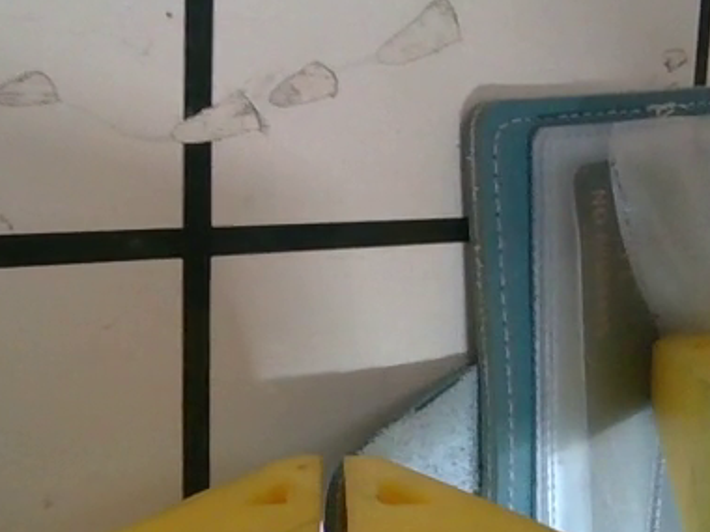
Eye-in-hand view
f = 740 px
farther from lens, the surface at x=40, y=228 or the card holder seen at x=501, y=295:
The card holder seen at x=501, y=295
the surface at x=182, y=353 distance from lens:
97 mm
estimated depth of the surface at x=426, y=75:
110 mm
